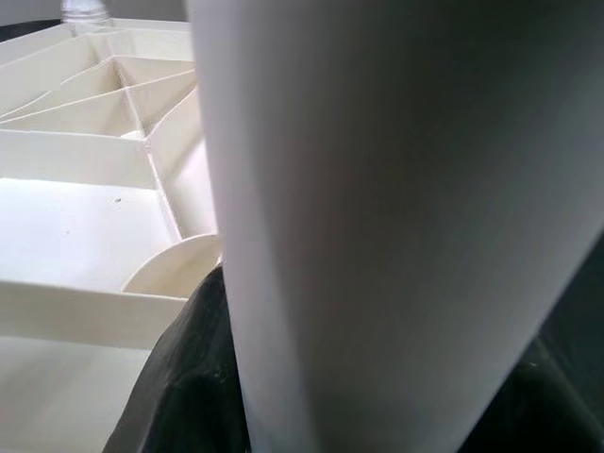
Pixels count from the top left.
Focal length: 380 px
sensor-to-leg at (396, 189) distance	5 centimeters
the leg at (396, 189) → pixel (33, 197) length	28 centimeters
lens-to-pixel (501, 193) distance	5 centimeters
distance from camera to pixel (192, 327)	6 centimeters
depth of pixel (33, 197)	25 centimeters
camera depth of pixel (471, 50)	4 centimeters
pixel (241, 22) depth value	5 centimeters
